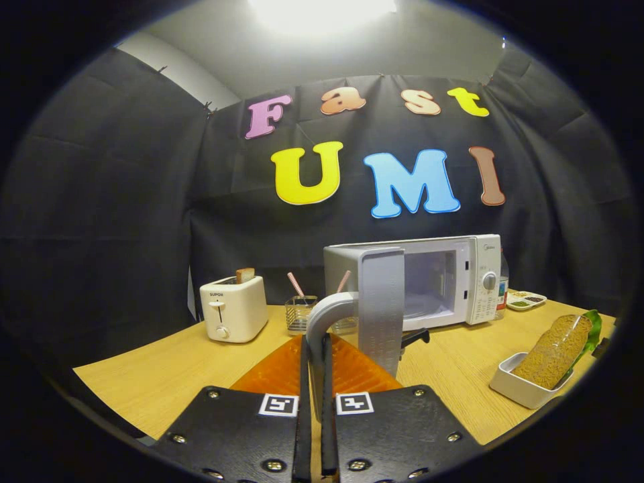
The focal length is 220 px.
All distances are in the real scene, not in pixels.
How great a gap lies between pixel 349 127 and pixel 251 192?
21.44 inches

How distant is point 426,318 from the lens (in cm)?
43.6

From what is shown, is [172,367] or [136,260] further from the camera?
[136,260]

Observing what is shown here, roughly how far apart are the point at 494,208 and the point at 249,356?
3.312ft

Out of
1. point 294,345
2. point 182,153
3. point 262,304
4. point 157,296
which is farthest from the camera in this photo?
point 182,153

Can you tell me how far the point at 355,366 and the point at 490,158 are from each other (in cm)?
106.7

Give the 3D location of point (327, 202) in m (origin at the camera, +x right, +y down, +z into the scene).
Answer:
(0.020, -0.171, 0.835)

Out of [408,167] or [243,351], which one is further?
[408,167]

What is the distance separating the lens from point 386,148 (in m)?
0.800

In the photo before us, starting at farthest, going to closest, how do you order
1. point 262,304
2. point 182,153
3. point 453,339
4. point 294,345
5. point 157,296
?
point 182,153, point 157,296, point 262,304, point 453,339, point 294,345

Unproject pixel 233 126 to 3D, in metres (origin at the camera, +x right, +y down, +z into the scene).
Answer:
(-0.476, -0.732, 0.984)

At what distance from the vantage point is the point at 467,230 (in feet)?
2.326

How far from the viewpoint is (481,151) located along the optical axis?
700 mm

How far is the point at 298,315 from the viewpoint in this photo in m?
0.545

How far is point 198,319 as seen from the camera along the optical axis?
0.900 metres

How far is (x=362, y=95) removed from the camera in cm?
85.7

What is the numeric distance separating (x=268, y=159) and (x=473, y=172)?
0.890 meters

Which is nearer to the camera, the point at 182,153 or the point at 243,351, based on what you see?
the point at 243,351

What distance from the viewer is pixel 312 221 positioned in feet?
2.771

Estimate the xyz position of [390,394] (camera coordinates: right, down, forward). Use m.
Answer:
(0.027, 0.066, 0.061)

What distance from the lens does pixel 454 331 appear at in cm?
40.4

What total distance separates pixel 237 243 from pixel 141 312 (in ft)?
1.804

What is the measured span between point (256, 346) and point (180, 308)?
2.021 feet
